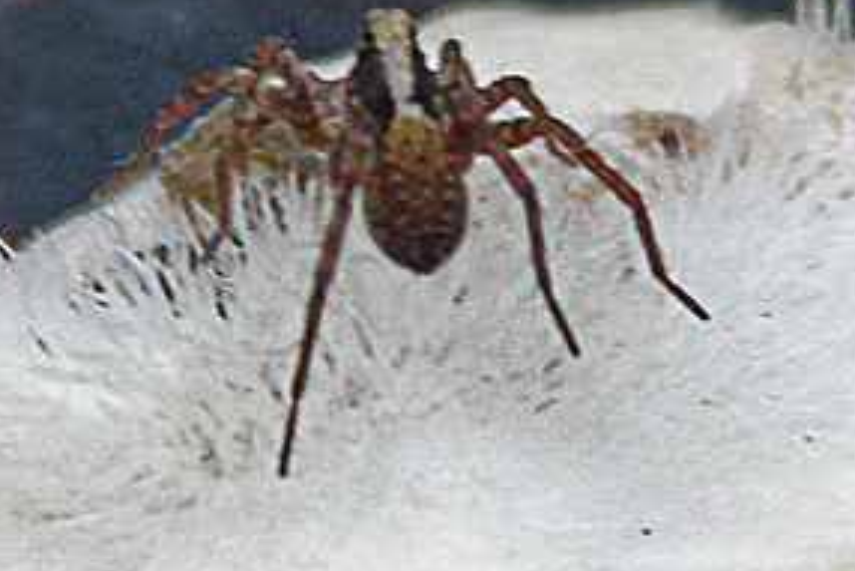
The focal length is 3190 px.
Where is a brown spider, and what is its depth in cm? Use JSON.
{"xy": [390, 159], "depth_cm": 7.6}
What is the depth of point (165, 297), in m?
0.078
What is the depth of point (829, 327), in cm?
7.8
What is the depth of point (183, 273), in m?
0.078
